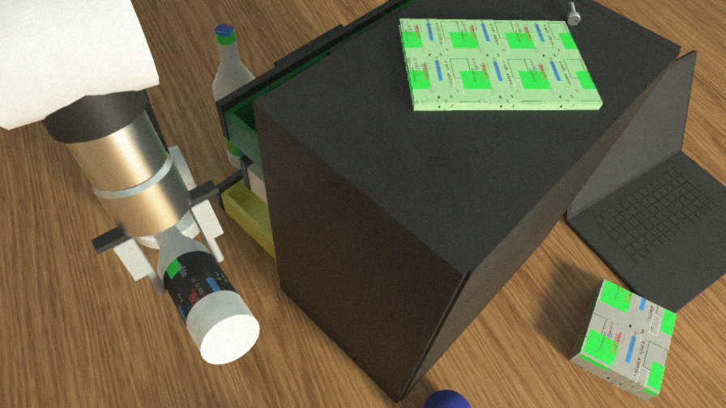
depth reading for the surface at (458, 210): 17.7 inches
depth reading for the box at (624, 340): 32.2 inches
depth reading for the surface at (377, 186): 18.1 inches
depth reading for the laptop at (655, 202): 40.1 inches
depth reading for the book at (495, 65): 21.6 inches
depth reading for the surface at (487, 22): 23.3 inches
